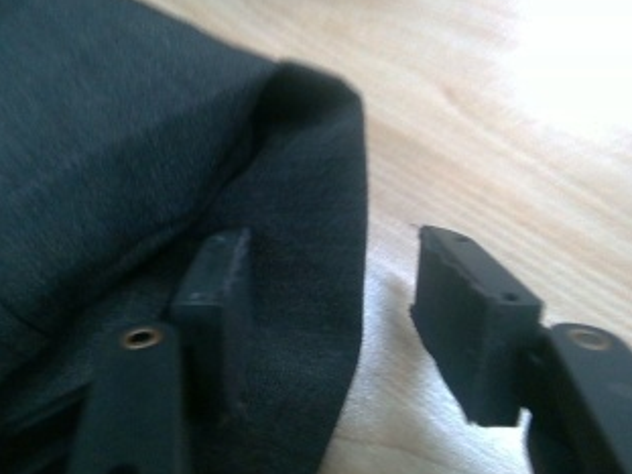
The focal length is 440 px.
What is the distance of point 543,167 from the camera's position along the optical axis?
141mm

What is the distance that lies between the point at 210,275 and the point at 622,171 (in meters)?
0.131

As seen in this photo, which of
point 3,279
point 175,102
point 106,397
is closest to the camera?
point 106,397

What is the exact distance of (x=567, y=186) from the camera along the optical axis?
0.139 meters

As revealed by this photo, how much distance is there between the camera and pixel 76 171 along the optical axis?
121mm

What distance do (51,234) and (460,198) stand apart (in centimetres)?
11.9

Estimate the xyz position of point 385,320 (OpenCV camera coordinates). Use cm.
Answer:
(1.7, 2.0, 10.7)

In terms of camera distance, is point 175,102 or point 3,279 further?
point 175,102

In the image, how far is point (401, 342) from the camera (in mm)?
110

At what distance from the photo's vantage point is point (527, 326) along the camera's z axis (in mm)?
70

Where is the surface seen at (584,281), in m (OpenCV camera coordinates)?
(0.076, 0.013, 0.128)

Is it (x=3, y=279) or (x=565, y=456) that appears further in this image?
(x=3, y=279)

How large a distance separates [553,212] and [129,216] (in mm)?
125

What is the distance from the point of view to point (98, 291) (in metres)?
0.122

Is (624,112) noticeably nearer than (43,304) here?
No

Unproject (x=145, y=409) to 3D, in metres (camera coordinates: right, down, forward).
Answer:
(-0.022, 0.022, 0.056)

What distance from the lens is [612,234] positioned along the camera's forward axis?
13.2cm

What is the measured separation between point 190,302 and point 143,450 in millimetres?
28

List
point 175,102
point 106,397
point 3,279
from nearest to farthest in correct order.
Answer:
1. point 106,397
2. point 3,279
3. point 175,102

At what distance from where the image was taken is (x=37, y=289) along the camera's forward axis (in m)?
0.113

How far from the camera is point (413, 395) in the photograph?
119 millimetres

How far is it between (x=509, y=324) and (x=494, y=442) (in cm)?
4.5

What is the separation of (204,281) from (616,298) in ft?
0.373
